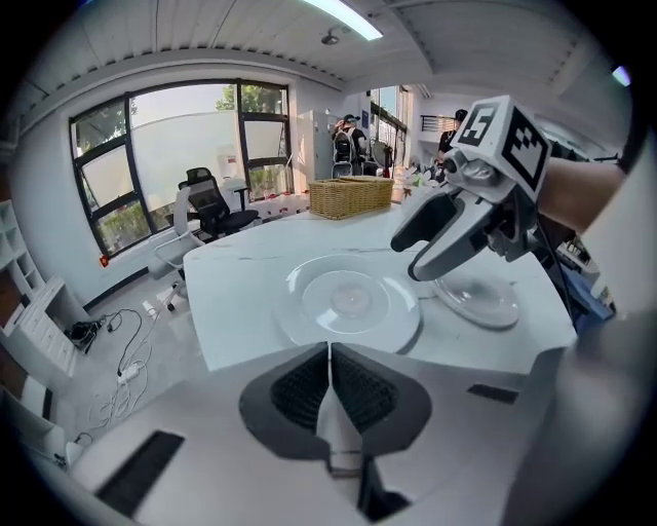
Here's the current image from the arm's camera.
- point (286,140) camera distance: 2.485 m.
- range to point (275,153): 2.517 m.
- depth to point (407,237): 0.194 m.
